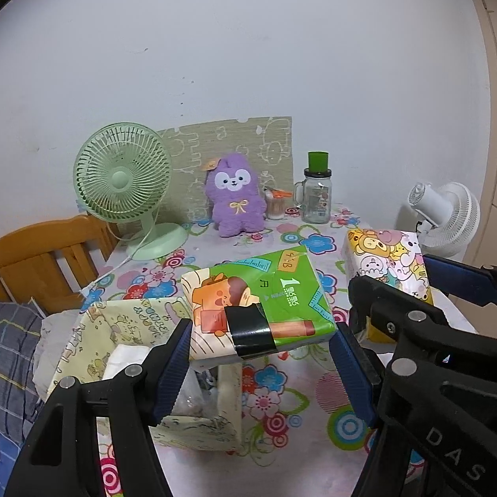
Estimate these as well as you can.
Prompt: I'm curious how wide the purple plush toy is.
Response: ~0.121 meters

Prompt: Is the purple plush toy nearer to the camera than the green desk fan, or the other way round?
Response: the green desk fan

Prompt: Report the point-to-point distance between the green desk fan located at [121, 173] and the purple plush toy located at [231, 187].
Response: ~0.273 meters

